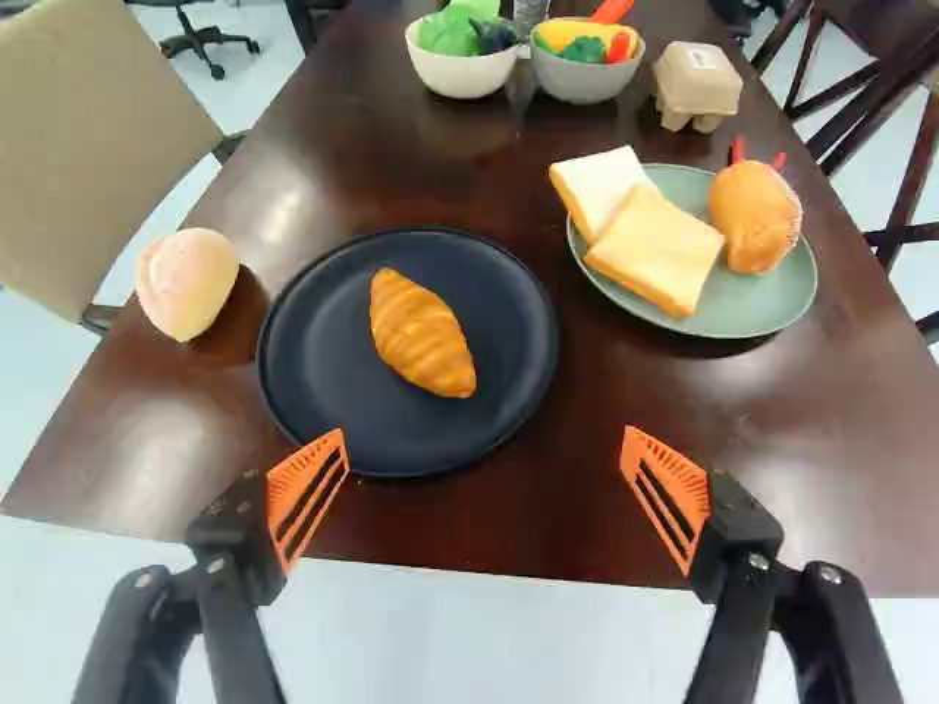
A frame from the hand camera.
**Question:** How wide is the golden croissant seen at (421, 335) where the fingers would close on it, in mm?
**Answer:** roughly 68 millimetres

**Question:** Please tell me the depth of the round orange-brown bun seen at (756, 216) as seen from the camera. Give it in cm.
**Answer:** roughly 33.9 centimetres

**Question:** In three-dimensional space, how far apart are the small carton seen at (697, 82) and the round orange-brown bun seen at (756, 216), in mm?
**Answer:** roughly 254 millimetres

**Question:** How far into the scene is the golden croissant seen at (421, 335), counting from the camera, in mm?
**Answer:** roughly 268 millimetres

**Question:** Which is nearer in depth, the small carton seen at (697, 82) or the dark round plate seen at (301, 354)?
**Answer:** the dark round plate

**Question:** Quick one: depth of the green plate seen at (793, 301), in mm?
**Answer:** roughly 335 millimetres

